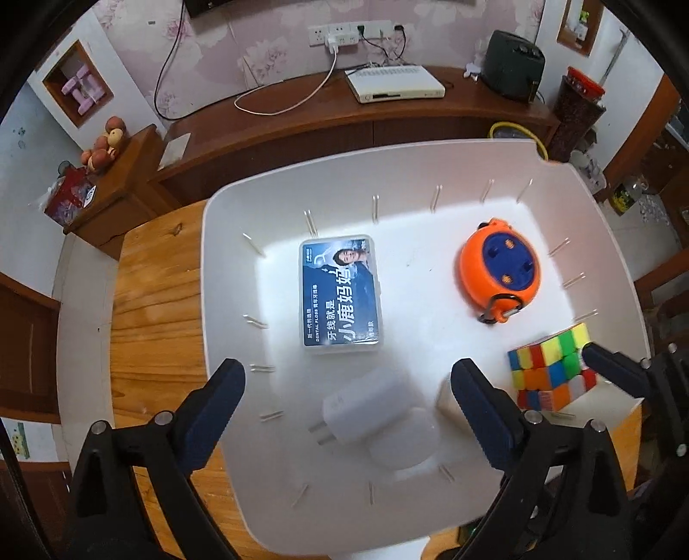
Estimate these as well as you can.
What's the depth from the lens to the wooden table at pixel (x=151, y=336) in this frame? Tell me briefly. It's roughly 22.2 centimeters from the lens.
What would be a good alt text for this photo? Dark gripper fingers reach over a white bin holding a few small household items.
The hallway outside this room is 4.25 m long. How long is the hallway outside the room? 4.25 m
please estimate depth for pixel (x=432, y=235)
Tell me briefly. I'd say 23.1 centimeters.
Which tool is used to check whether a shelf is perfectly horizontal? A spirit level
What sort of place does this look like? A room in a home
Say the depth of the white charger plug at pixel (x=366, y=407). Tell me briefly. It's 15.6 centimeters away.
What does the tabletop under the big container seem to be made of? Wood
